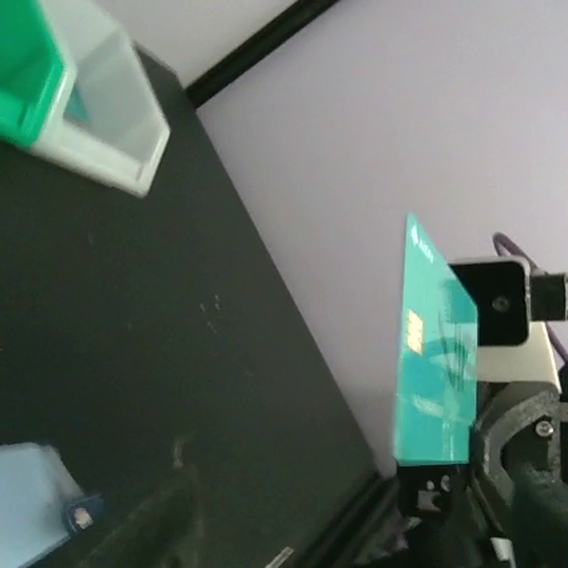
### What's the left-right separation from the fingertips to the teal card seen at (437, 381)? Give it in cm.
Right: 2.2 centimetres.

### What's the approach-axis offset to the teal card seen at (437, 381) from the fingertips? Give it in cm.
~4.7 centimetres.

